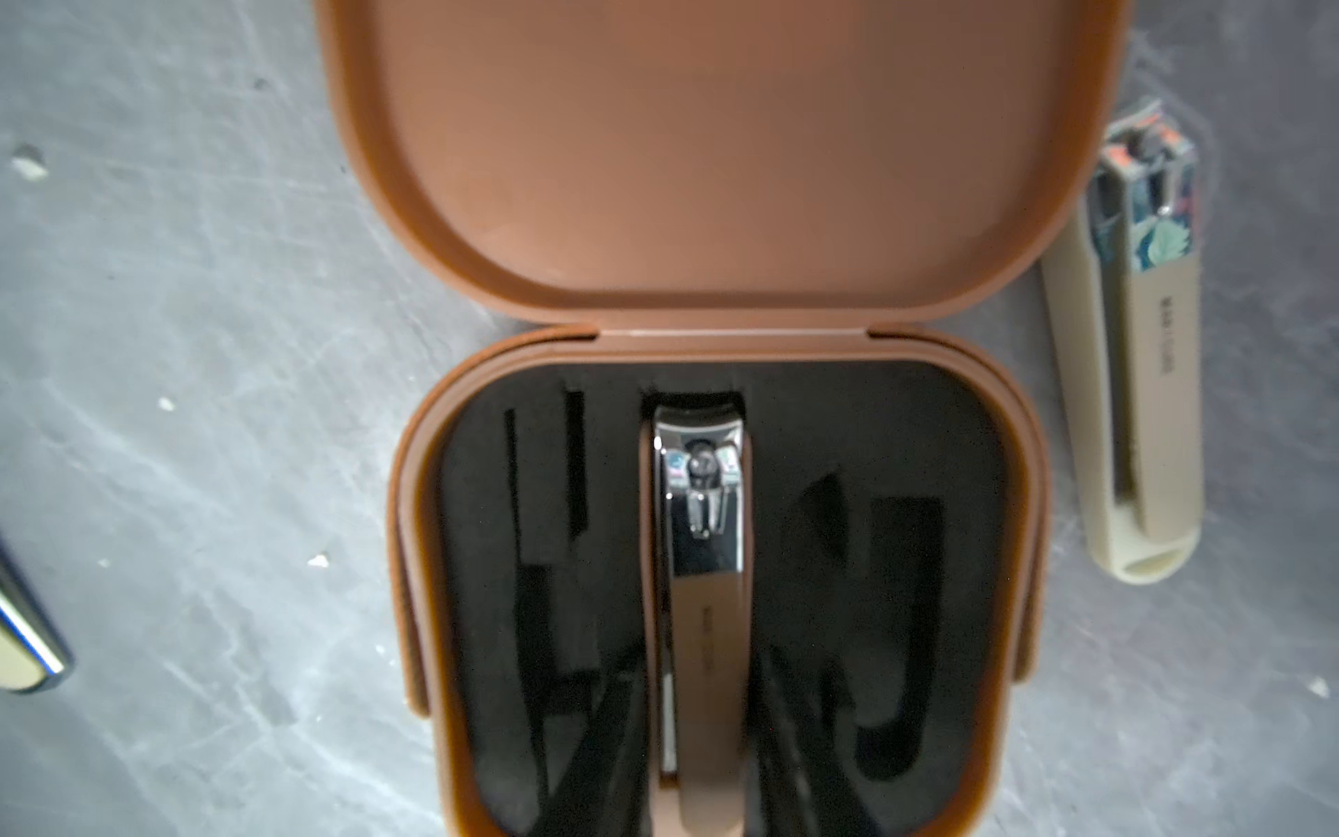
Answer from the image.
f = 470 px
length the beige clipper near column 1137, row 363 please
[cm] 7.5cm
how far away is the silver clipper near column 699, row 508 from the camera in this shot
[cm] 6.7cm
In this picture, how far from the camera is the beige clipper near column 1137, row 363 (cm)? 7.5cm
